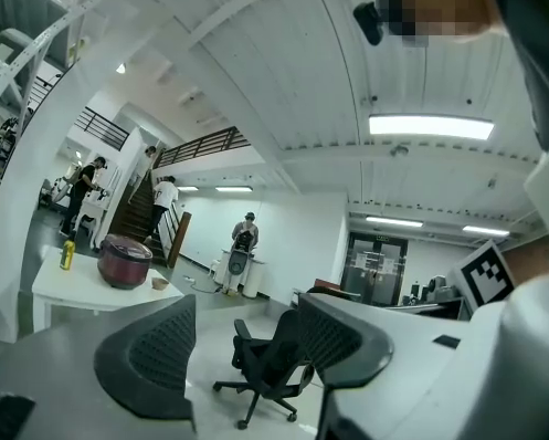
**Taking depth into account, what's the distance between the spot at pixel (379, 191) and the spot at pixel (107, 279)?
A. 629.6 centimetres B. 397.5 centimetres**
B

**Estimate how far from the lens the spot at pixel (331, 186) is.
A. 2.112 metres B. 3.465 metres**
B

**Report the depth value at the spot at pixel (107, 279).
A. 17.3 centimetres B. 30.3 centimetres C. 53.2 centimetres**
C

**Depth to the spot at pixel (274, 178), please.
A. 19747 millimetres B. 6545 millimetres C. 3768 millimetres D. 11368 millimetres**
C

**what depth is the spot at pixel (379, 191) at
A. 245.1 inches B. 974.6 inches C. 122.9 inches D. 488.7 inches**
C

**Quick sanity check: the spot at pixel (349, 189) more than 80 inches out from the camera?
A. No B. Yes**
B

